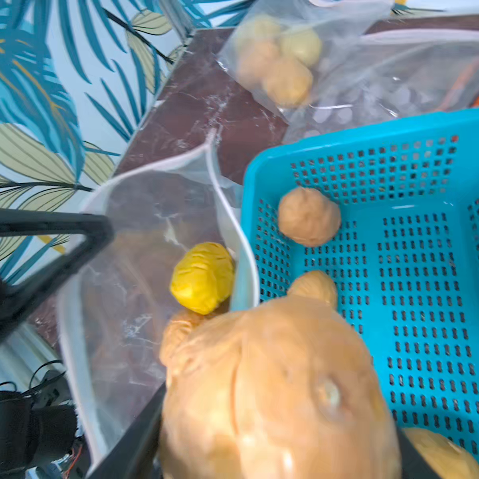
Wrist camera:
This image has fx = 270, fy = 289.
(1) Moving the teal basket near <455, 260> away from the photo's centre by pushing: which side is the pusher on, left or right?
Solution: left
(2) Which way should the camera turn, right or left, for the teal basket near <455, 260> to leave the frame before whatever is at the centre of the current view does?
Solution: left
